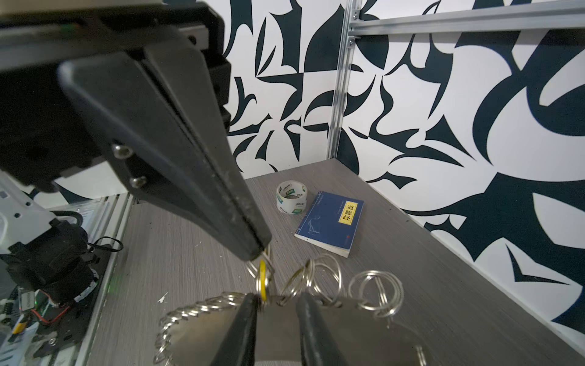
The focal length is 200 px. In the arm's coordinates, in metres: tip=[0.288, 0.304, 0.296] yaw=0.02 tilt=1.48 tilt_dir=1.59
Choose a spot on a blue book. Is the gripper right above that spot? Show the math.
Blue book: pixel (327, 226)
Where the gripper would land: below the image
Error right in the image ≈ 0.123 m
Error up in the image ≈ 0.324 m
Image right, in the arm's axes = (cos(yaw), sin(yaw)) = (cos(0.02), sin(0.02)) = (1.000, 0.020)
Image up, in the arm's axes = (-sin(yaw), cos(yaw)) = (-0.020, 1.000)
Move = error right × image right + error up × image up = 0.123 × (1.000, 0.020) + 0.324 × (-0.020, 1.000) = (0.117, 0.326) m
Target = tip + move = (0.288, 0.304) + (0.117, 0.326) = (0.405, 0.630) m
Length of the move = √(0.117² + 0.326²) = 0.346 m
Lined up (within 0.02 m)? 0.346 ≥ 0.02, so no
